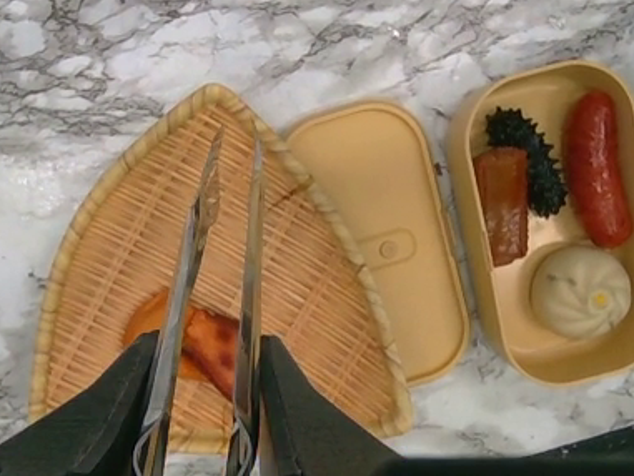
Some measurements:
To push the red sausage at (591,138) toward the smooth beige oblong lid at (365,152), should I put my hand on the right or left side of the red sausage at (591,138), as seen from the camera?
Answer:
Right.
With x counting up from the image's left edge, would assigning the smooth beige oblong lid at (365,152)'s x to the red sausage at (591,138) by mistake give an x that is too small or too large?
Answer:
Too small.
